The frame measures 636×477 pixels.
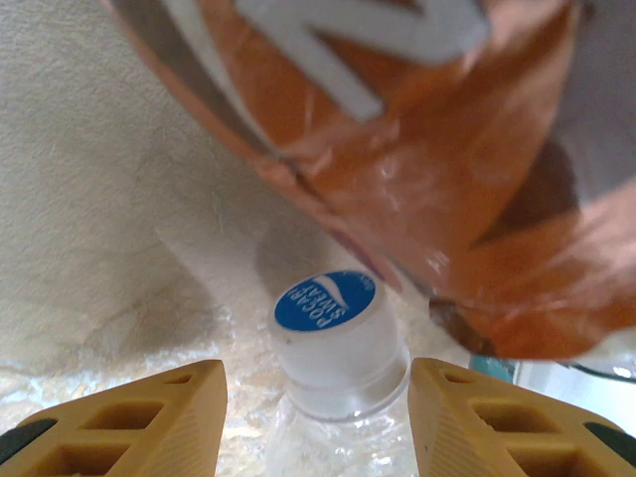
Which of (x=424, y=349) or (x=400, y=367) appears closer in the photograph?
(x=400, y=367)

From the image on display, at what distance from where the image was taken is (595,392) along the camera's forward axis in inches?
3.58

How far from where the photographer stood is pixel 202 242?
0.088 meters

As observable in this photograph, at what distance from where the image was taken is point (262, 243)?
9.6 cm

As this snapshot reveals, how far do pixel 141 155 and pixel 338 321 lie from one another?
0.051 m

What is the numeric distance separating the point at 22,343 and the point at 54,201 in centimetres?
3.5

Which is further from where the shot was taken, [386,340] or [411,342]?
[411,342]

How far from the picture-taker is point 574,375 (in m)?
0.092

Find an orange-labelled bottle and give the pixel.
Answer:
(417, 149)

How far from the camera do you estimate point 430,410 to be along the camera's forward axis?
0.079 metres

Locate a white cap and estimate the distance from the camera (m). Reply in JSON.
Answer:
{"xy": [333, 333], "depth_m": 0.079}

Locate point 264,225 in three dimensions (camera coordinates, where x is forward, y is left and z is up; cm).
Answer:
(9.3, 1.2, 0.3)

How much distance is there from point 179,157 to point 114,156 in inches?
0.45

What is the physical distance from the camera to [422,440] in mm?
84

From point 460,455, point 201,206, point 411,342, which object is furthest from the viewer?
point 411,342

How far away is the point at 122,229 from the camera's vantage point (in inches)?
3.12

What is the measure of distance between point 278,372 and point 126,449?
6.9 cm

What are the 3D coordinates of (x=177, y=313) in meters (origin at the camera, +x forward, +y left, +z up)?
(0.096, 0.034, -0.019)

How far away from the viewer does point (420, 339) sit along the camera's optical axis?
0.484 ft
